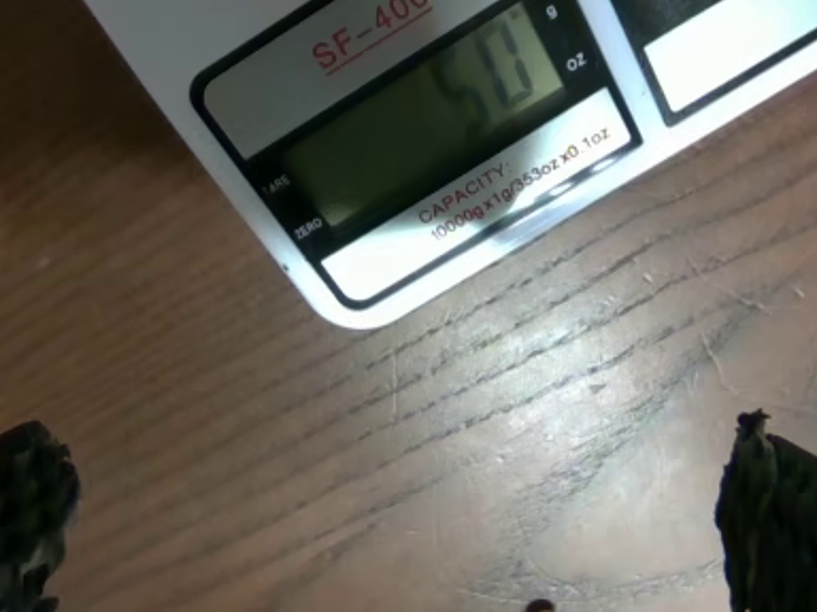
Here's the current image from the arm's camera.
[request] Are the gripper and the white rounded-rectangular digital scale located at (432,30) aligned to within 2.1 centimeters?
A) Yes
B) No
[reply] B)
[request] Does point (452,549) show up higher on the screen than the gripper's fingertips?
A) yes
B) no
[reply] B)
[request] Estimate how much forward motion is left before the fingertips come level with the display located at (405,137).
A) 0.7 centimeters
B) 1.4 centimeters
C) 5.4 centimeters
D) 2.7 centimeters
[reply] C)
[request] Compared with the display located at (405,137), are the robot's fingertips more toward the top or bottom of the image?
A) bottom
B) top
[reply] A)
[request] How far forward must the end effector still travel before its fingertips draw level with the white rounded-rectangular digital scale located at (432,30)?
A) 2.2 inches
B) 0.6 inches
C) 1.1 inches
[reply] A)
